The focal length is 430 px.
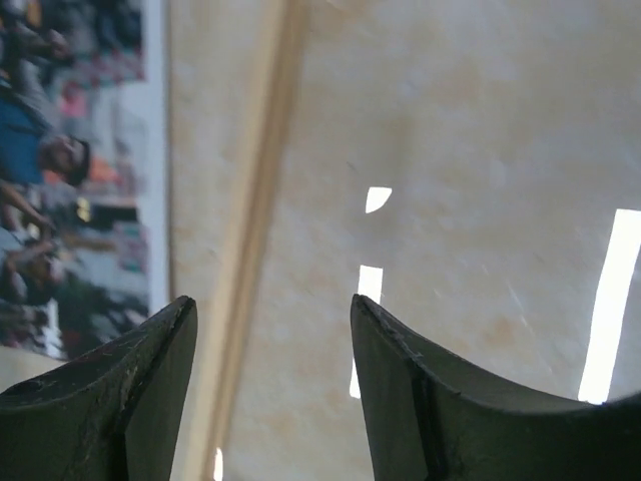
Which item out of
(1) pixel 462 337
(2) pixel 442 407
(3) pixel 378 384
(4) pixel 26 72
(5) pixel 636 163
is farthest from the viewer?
(4) pixel 26 72

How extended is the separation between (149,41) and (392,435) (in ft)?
0.969

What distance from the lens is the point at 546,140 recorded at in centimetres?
23.3

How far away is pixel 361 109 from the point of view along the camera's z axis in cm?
25.8

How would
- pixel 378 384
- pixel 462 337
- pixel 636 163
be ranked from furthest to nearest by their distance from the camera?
pixel 462 337 > pixel 636 163 > pixel 378 384

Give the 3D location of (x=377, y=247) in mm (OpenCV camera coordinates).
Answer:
(34, 4, 267)

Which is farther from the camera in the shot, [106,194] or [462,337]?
[106,194]

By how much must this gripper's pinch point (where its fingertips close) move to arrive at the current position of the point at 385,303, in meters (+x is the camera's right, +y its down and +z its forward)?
(0.055, 0.017, 0.123)

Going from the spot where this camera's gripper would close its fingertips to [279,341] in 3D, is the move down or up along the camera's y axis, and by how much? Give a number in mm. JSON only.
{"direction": "down", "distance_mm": 48}

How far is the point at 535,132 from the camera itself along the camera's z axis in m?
0.234

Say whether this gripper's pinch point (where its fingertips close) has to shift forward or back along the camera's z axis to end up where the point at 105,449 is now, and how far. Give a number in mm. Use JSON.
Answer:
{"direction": "back", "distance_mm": 79}

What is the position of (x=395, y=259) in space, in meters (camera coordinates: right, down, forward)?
(0.044, 0.011, 0.265)

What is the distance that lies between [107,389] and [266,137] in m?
0.227

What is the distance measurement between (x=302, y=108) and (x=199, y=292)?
148 mm

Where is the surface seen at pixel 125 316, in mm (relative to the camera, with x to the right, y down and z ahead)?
(-154, 60, 330)

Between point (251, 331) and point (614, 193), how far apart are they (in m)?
0.227

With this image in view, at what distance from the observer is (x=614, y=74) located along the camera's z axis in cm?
22.0

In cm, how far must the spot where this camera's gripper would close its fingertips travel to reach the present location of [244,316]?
16.2

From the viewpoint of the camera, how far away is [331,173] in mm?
269

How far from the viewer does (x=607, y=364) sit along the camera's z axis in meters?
0.239

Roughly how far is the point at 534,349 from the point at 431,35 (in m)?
0.182

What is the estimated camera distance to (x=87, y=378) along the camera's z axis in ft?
0.245

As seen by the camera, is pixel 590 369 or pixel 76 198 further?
pixel 76 198

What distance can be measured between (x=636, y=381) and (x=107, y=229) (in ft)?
1.150

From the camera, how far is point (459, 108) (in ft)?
0.796

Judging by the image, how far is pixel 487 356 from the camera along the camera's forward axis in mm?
257

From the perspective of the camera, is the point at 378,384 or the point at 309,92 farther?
the point at 309,92
